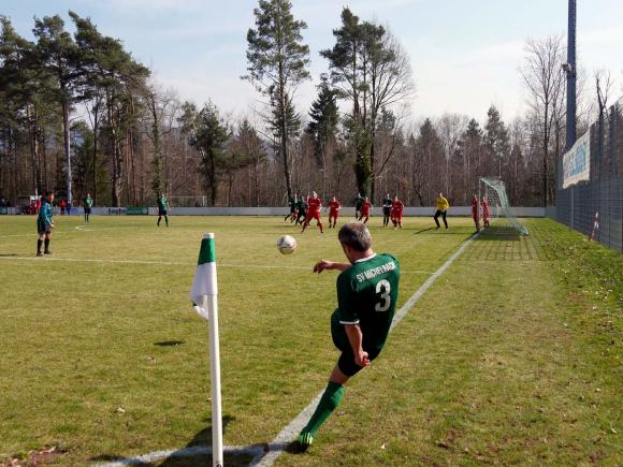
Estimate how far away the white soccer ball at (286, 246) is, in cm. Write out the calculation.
Edges: (276, 244), (296, 244)
Actual size ≈ 24.8 cm
Size in pixels = 296 - 276 = 20 px
Focal length ≈ 570 px
Depth = focal length × actual size / size in pixels = 570 × 24.8 / 20 = 706.8 cm
